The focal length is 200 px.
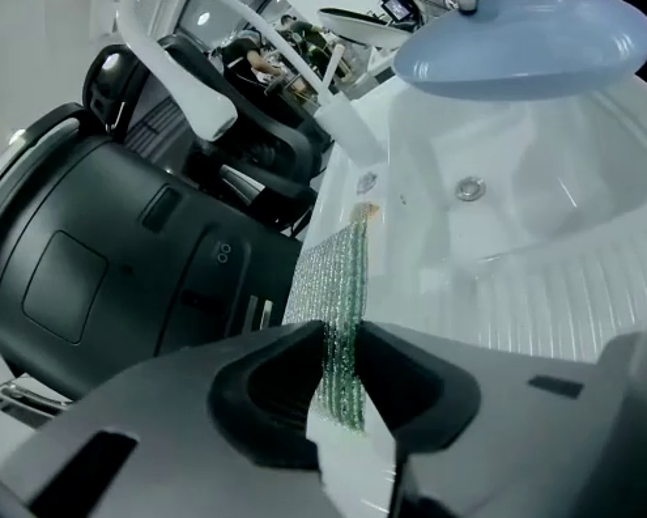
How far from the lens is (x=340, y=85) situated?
2.674 metres

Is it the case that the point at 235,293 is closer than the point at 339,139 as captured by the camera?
No

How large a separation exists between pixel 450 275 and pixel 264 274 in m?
0.399

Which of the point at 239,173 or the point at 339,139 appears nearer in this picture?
the point at 339,139

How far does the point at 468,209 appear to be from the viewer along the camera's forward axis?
290 millimetres

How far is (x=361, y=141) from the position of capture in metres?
0.260

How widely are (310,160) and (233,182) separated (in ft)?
0.901

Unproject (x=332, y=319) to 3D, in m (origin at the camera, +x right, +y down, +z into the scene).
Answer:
(0.005, 0.036, 0.116)

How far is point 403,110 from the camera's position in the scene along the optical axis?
1.130 feet

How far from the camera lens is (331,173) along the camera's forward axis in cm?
30.7

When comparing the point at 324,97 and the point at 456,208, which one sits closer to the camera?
the point at 324,97

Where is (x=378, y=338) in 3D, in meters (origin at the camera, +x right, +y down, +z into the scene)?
(0.025, 0.037, 0.088)

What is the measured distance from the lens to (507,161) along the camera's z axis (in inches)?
10.10

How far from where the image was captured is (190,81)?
0.248 feet

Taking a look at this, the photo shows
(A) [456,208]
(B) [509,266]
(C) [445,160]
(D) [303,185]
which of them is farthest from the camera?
(D) [303,185]

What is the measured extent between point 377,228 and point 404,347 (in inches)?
6.70

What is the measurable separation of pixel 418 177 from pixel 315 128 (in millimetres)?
642

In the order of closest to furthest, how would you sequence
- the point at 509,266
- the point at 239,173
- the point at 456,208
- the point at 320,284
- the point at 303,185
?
the point at 320,284, the point at 509,266, the point at 456,208, the point at 239,173, the point at 303,185

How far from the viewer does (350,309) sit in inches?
4.43

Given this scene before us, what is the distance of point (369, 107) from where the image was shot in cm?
35.9

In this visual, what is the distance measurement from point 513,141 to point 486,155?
66 millimetres

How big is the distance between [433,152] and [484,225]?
221 millimetres

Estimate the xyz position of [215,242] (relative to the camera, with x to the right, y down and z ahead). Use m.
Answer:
(-0.241, -0.031, 0.414)
